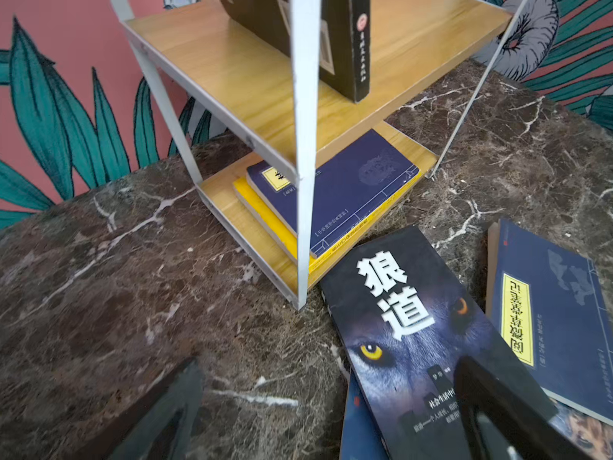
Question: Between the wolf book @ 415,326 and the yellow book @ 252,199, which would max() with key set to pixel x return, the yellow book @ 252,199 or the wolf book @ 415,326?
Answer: the wolf book

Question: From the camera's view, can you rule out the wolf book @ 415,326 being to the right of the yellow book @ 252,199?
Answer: no

